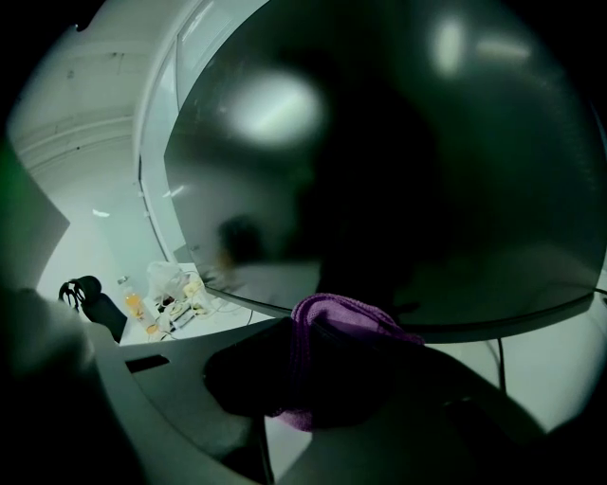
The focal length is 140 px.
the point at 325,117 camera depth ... 7.0 cm
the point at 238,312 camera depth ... 38.9 cm
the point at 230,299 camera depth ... 24.6 cm
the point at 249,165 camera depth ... 11.2 cm
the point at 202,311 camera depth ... 42.9 cm
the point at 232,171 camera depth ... 12.5 cm
